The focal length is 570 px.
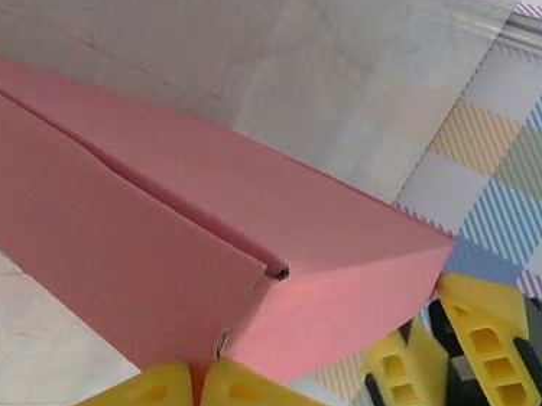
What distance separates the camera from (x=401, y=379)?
0.268 m

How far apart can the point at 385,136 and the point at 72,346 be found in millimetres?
381

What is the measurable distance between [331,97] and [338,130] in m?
0.049

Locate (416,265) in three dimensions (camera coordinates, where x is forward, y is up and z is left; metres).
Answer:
(0.187, -0.019, -0.045)

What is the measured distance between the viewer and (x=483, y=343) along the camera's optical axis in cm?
25.2

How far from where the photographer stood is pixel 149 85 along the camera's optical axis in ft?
0.788

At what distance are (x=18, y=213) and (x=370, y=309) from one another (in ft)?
0.311

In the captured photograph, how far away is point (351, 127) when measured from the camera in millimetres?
481

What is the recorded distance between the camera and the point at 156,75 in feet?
0.789

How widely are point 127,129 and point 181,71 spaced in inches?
4.62

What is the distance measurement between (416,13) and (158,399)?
0.458 m

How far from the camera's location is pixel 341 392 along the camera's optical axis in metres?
0.765

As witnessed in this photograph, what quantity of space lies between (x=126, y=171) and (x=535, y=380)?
20.4cm

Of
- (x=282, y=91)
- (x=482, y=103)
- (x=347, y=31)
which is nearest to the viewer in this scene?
(x=282, y=91)

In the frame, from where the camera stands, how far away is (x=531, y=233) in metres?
0.773

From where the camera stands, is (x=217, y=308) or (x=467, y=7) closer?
(x=217, y=308)

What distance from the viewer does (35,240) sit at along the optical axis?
11.0 centimetres

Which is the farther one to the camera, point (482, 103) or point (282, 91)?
point (482, 103)

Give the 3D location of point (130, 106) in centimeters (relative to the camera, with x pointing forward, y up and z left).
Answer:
(20.1, 3.5, 5.1)

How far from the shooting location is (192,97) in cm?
27.1

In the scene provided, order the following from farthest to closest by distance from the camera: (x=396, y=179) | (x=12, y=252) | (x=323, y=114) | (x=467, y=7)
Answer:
(x=396, y=179), (x=467, y=7), (x=323, y=114), (x=12, y=252)

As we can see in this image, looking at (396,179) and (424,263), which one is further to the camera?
(396,179)

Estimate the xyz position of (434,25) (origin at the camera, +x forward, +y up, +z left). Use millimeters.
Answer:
(528, 160, -145)
